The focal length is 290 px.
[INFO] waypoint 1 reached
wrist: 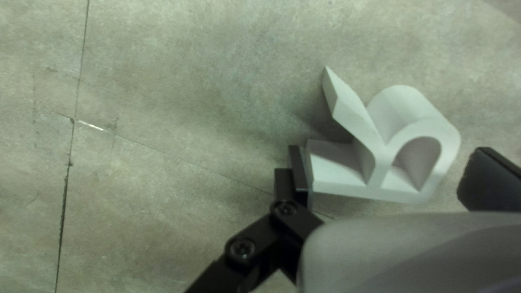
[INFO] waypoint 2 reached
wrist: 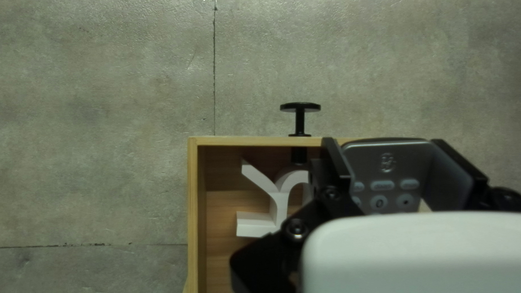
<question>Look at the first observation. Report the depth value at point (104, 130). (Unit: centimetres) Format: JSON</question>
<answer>{"answer_cm": 19.1}</answer>
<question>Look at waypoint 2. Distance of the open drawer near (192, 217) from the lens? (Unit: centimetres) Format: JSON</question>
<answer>{"answer_cm": 18.6}</answer>
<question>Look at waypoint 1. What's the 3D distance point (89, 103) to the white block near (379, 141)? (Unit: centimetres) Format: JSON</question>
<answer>{"answer_cm": 17.0}</answer>
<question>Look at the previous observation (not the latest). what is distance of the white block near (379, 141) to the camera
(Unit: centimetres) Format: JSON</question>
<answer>{"answer_cm": 13.7}</answer>
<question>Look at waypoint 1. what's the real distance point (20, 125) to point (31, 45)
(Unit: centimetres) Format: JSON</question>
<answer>{"answer_cm": 6.1}</answer>
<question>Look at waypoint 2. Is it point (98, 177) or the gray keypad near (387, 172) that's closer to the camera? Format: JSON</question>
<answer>{"answer": "gray keypad near (387, 172)"}</answer>
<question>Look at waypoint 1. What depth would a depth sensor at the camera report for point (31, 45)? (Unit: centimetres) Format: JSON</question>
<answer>{"answer_cm": 16.1}</answer>
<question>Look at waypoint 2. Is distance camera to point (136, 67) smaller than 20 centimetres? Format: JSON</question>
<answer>{"answer": false}</answer>
